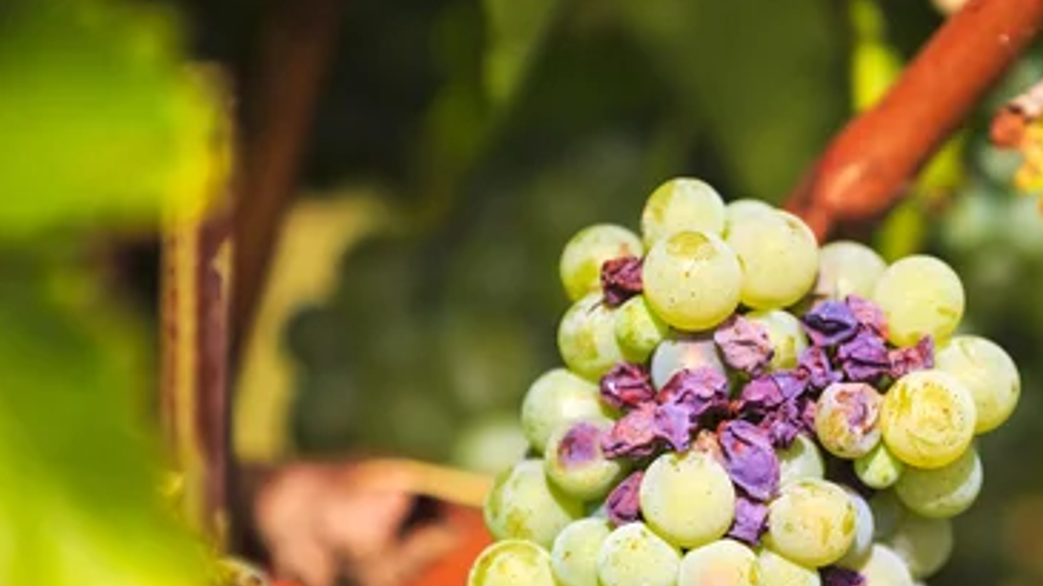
<question>What's the distance to the brown branch at (290, 104) from the camera position?
[a] 131.8 centimetres
[b] 61.9 centimetres</question>
<answer>b</answer>
<question>Give me the depth of the single grape at (692, 281).
[a] 46.0 centimetres
[b] 31.5 centimetres</question>
<answer>a</answer>
<question>Given the spot at pixel (530, 533) and the spot at pixel (101, 501), return the one farther from the camera.
[a] the spot at pixel (530, 533)
[b] the spot at pixel (101, 501)</question>
<answer>a</answer>
<question>does the spot at pixel (510, 581) exceed 30 centimetres in distance from the camera
[a] No
[b] Yes</question>
<answer>b</answer>
